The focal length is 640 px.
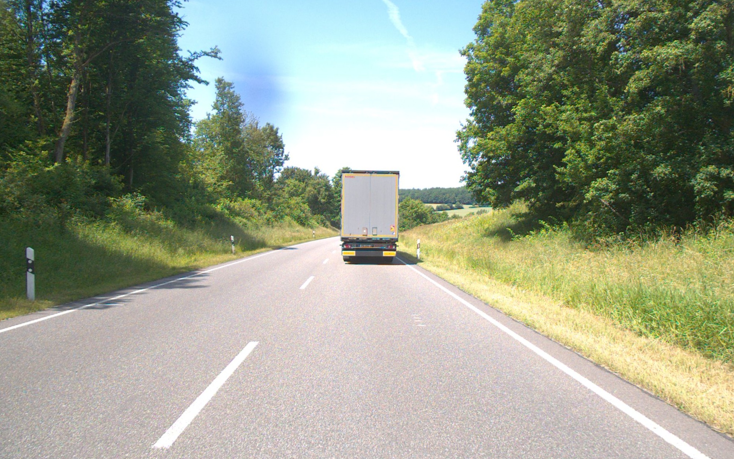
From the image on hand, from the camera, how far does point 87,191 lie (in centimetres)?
3419

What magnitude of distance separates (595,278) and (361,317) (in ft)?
19.8

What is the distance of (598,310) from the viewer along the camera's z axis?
1235cm

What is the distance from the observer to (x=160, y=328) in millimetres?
9719

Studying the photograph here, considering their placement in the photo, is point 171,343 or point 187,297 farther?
point 187,297

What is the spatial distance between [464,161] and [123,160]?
2868 cm

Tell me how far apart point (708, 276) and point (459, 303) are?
5.59 m

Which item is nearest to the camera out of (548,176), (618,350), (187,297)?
(618,350)

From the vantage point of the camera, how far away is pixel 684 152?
18.7 metres

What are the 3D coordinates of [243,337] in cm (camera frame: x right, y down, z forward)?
(-174, 146, 899)

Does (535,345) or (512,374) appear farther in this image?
(535,345)

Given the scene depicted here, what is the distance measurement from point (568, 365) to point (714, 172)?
12.5 m

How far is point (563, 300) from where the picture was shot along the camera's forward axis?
1423cm

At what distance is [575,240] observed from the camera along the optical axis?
2590 cm

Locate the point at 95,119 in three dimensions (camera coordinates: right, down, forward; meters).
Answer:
(-22.22, -8.54, 52.15)

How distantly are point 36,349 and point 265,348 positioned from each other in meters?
2.83

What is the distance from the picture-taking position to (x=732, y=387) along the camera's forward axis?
6.47 m

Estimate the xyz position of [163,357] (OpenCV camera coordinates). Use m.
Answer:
(-2.45, 1.46, 7.66)

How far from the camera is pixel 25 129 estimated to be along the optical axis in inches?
1487

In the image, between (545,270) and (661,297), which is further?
(545,270)

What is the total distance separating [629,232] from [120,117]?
40997 millimetres

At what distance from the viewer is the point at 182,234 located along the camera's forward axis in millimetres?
39250

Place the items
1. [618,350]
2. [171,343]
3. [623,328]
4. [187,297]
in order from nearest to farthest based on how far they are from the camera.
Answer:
[618,350]
[171,343]
[623,328]
[187,297]
